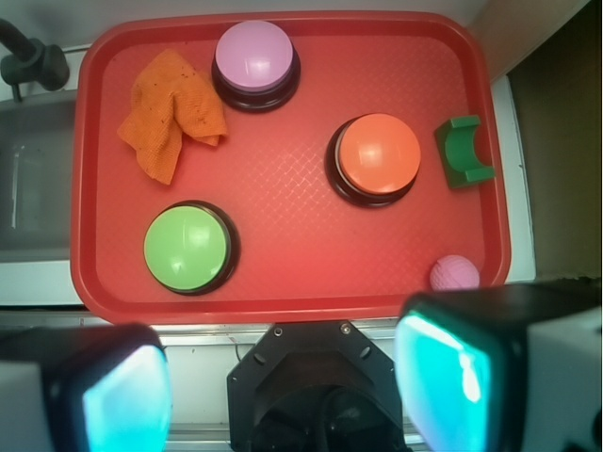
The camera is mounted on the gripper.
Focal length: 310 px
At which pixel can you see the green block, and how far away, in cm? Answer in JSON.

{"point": [461, 150], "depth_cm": 29.4}

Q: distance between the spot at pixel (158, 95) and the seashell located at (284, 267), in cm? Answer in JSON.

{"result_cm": null}

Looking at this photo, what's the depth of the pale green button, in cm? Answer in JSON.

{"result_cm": 25.0}

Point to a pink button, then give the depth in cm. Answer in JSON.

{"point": [252, 56], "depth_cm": 28.2}

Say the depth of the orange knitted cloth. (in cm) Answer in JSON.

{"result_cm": 27.5}

